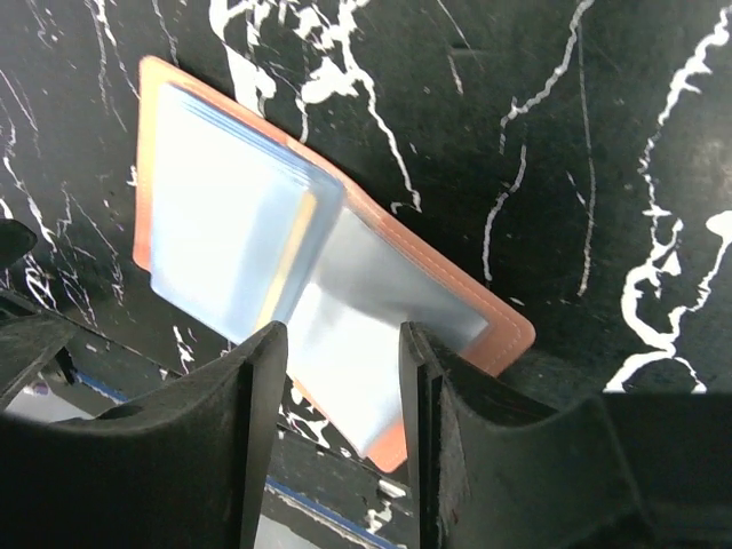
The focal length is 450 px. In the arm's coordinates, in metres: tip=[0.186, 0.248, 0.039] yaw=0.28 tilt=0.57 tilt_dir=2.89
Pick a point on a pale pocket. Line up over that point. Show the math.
Pale pocket: at (379, 303)
Spot straight below the gripper: (359, 310)
Error right in the picture ≈ 0.007 m
Error up in the picture ≈ 0.005 m
Picture right, in the arm's axes = (cos(yaw), sin(yaw)) = (cos(0.28), sin(0.28)) = (0.961, 0.276)
Picture up, in the arm's axes = (-sin(yaw), cos(yaw)) = (-0.276, 0.961)
Move = error right × picture right + error up × picture up = 0.007 × (0.961, 0.276) + 0.005 × (-0.276, 0.961) = (0.005, 0.007) m
Target = tip + move = (0.186, 0.248) + (0.005, 0.007) = (0.191, 0.255) m
Distance to move = √(0.005² + 0.007²) = 0.009 m
Lined up to begin with (within 0.02 m)? 0.009 < 0.02, so yes
